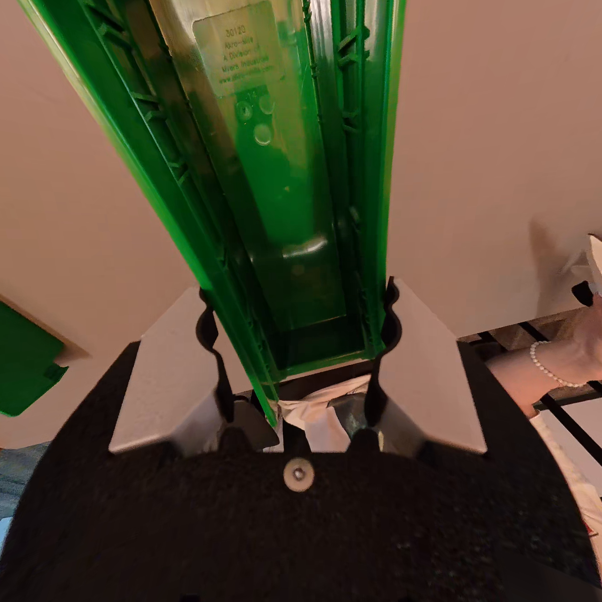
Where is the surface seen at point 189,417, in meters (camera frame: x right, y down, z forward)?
(-0.028, 0.029, 0.064)

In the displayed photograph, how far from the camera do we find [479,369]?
77 mm

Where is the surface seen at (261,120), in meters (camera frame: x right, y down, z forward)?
(-0.024, -0.113, 0.157)

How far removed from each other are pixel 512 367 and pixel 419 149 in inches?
15.65

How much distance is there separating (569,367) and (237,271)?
0.45 meters

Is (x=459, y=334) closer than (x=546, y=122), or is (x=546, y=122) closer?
(x=546, y=122)

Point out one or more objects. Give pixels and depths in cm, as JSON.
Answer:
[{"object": "glossy green bin", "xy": [277, 195], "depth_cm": 18.2}, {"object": "long narrow green bin", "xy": [260, 163], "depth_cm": 17.0}]

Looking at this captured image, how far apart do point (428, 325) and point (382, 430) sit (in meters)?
0.04

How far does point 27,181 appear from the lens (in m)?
0.22

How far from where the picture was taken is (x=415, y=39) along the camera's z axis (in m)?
0.19

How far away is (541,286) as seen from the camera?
0.36m

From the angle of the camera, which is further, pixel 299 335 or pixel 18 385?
pixel 18 385

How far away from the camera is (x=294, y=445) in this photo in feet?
2.29

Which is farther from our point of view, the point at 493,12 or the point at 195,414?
the point at 493,12

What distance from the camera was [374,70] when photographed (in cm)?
9.8

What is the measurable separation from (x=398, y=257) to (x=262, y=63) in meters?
0.23

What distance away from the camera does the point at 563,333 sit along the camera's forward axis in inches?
62.61

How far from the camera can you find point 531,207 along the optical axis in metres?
0.28
